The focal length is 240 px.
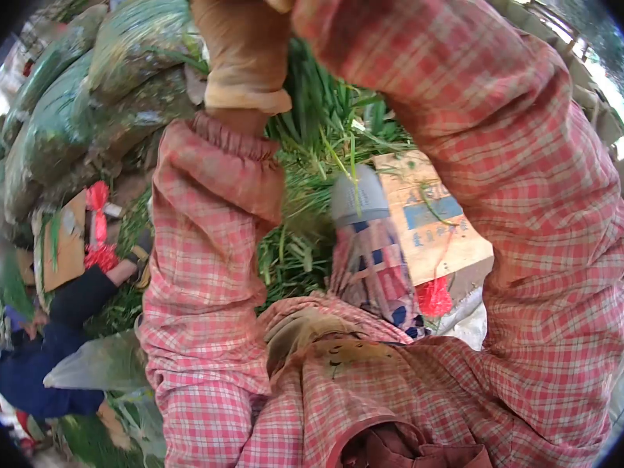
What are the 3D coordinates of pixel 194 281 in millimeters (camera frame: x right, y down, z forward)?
(-79, 32, 145)

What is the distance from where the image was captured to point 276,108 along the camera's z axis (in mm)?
115

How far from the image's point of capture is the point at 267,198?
140 millimetres

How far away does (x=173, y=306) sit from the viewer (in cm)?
14.8

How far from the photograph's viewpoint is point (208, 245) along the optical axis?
0.143 m

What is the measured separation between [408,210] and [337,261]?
22.5 cm

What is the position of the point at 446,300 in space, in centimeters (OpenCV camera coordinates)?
(36.6, 18.3, 56.3)

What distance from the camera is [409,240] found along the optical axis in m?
0.519

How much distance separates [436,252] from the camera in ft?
1.682

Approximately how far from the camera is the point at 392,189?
0.538m

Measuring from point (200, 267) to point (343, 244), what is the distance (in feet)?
1.022

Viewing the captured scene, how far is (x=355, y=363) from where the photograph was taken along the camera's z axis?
0.721ft

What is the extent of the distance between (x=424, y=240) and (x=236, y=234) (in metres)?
0.487

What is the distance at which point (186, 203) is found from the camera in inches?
4.63

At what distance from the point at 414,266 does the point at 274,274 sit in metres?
0.334

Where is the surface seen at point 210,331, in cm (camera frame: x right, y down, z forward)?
(-7.2, 6.8, 14.8)

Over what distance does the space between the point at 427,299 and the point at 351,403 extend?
20.22 inches
